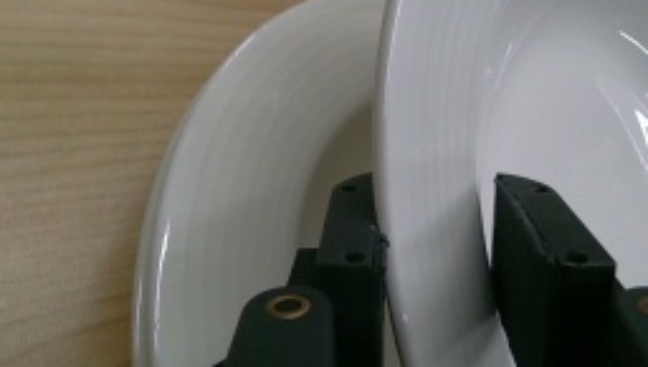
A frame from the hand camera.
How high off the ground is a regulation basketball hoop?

About 3.05 metres (10 feet)

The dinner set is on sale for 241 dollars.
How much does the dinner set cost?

241 dollars

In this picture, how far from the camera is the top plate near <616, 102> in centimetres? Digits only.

17.4

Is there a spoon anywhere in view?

No, there is no spoon in view.

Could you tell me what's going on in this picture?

A black gripper has its jaws on either side of the rim of a white plate, which overlaps another white plate on a light wooden surface.

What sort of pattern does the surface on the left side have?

It has a light brown wood grain with fine streaks.

